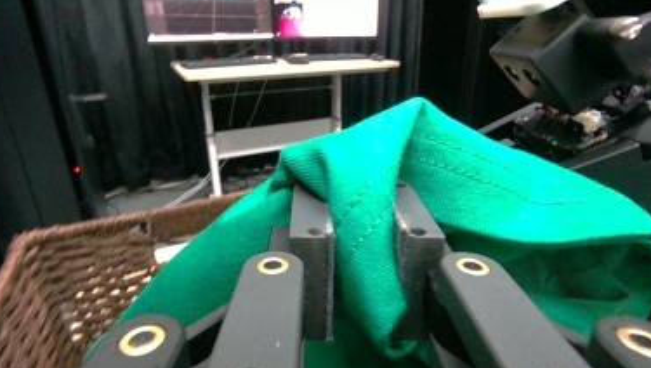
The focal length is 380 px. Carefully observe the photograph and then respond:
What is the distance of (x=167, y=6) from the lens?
1738 millimetres

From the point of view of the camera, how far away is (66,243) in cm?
28.5

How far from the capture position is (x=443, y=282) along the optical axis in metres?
0.071

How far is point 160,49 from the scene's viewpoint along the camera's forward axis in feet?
6.568

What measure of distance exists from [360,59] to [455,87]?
538 mm

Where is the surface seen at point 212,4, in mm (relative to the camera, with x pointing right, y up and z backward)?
(-551, 877, -1809)

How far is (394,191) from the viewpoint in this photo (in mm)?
91

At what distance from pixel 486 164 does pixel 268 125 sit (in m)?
2.100

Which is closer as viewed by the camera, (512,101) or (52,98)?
(52,98)

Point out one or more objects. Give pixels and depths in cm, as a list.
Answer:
- green cloth (365, 224): 8.6 cm

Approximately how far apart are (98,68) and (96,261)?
6.524 ft

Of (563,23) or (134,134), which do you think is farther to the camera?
(134,134)

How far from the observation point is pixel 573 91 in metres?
0.129

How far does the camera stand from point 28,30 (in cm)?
110.2

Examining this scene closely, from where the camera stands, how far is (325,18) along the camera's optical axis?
2066 mm

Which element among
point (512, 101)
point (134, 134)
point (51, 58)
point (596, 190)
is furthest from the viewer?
point (134, 134)

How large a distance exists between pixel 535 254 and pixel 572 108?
6.4 cm

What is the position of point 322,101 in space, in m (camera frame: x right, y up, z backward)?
(-0.024, 0.530, -2.421)
